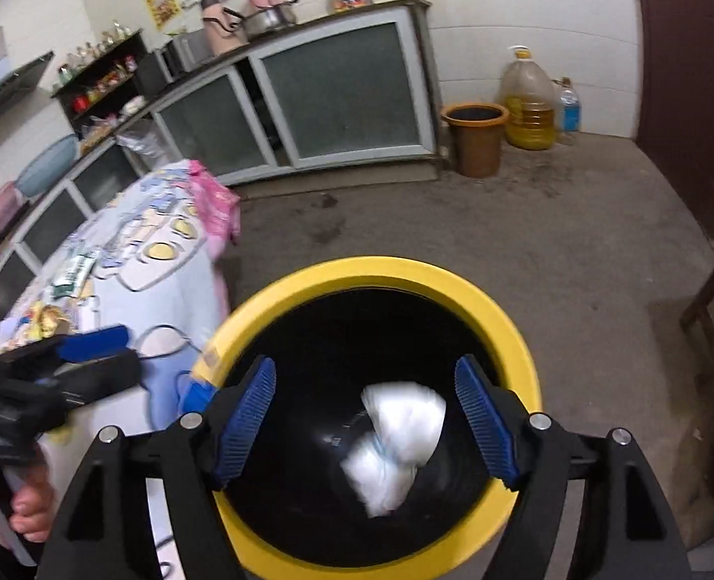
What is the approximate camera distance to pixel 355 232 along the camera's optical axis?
3.643 feet

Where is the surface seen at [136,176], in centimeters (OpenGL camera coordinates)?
(-144.6, 71.9, -153.9)

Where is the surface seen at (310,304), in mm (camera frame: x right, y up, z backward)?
(-45, -14, -294)

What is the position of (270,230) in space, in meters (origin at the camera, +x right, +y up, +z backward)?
(-0.374, 0.254, -1.277)

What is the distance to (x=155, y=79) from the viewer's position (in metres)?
1.153

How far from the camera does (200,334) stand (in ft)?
1.052

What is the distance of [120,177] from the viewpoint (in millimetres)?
1432

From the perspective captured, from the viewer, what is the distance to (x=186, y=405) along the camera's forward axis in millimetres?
190

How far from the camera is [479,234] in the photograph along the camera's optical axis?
0.943 m

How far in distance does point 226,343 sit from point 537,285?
0.801m

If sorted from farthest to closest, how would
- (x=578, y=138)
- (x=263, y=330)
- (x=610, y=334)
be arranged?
1. (x=578, y=138)
2. (x=610, y=334)
3. (x=263, y=330)

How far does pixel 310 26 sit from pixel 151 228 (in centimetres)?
89.5

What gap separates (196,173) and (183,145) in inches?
39.17

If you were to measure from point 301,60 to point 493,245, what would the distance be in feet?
3.085

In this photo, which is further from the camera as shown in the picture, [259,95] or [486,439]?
[259,95]

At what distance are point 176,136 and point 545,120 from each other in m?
1.854

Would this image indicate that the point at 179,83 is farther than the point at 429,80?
Yes

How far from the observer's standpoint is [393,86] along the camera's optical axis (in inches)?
35.80

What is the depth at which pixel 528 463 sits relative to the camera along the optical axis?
6.1cm

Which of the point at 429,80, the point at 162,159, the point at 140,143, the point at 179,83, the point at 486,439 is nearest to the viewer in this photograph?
the point at 486,439

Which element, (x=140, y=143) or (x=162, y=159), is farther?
(x=162, y=159)

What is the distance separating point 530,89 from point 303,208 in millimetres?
1181

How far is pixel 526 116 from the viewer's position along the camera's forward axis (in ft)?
3.596
